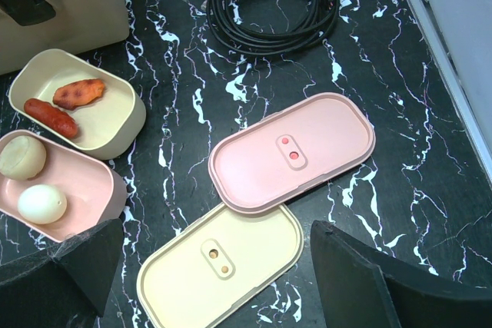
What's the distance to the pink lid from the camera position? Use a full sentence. Relative to the camera, the pink lid sits at a depth of 38.1 cm.
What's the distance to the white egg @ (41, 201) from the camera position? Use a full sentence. Relative to the camera, the white egg @ (41, 201) sits at a depth of 37.9 cm.
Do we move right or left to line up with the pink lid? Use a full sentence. Compared with the jaws, the pink lid is off to the right.
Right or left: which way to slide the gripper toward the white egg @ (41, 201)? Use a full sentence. Relative to the end effector, the white egg @ (41, 201) falls on the left.
